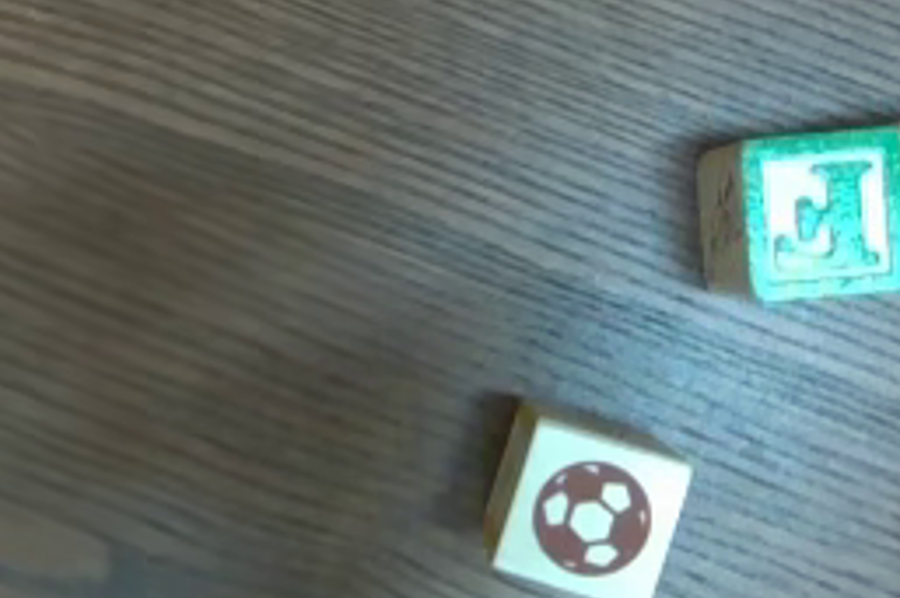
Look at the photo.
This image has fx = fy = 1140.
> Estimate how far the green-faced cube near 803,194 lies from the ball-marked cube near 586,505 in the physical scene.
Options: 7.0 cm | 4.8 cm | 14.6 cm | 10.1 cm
7.0 cm
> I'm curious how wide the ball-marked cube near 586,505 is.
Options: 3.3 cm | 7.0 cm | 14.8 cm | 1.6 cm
3.3 cm
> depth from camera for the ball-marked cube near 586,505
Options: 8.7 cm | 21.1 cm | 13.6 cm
21.1 cm
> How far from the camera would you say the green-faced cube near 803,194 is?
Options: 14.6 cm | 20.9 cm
20.9 cm
